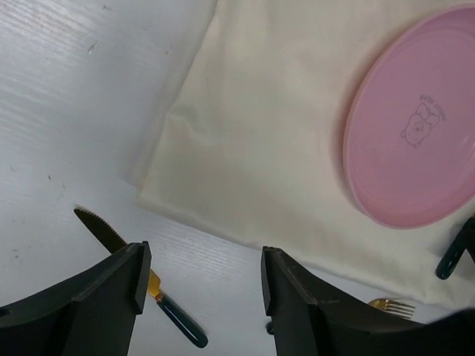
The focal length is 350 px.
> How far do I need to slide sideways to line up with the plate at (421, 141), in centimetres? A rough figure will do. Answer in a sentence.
Centering the tool tip on the plate at (421, 141) calls for a sideways translation of 21 cm right.
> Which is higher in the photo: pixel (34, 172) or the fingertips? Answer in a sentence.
In the photo, pixel (34, 172) appears higher than the fingertips.
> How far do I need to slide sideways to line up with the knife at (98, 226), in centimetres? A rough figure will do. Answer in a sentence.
Centering the tool tip on the knife at (98, 226) calls for a sideways translation of 9 cm left.
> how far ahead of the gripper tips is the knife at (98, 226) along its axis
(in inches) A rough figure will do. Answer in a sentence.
Measured along the approach axis, the fingertips are short of the knife at (98, 226) by 3 in.
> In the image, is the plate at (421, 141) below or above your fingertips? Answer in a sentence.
In the image, the plate at (421, 141) is above the fingertips.
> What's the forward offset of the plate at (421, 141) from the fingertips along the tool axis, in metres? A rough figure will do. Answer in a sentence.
The remaining forward travel before the fingers are even with the plate at (421, 141) is 0.19 m.
